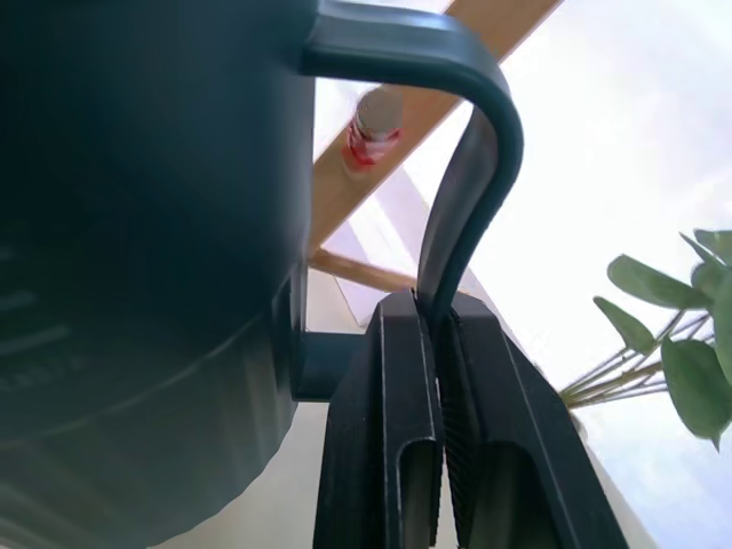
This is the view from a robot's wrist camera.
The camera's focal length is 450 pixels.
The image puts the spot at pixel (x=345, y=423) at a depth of 6 cm.
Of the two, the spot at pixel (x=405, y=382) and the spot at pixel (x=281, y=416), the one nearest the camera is the spot at pixel (x=405, y=382).
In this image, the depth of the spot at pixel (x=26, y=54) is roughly 5 cm.
